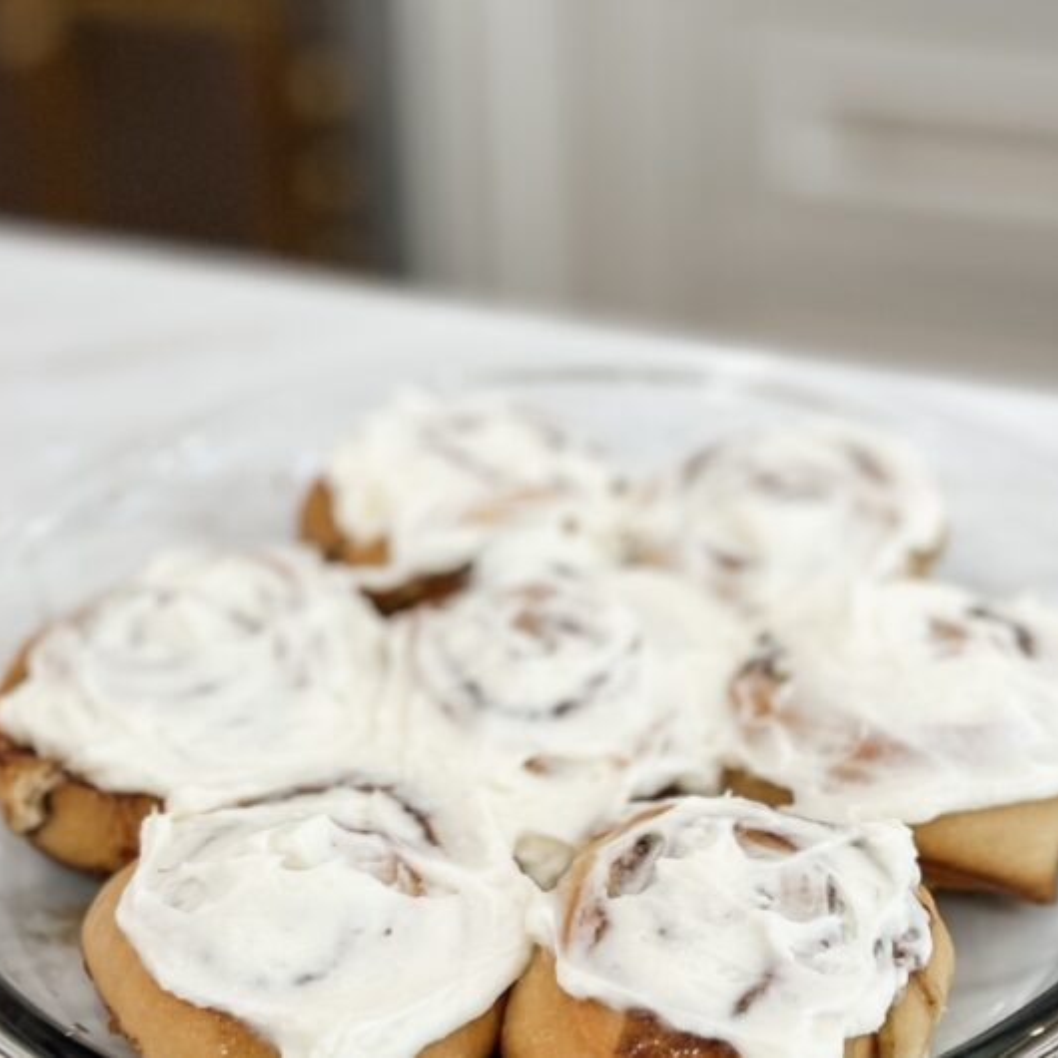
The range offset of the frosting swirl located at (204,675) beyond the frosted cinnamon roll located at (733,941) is 7.2 centimetres.
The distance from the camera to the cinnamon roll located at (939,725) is 49.7 centimetres.
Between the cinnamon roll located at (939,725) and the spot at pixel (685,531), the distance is 8.8 centimetres.
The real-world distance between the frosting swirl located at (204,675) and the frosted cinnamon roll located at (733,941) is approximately 12.1 centimetres.
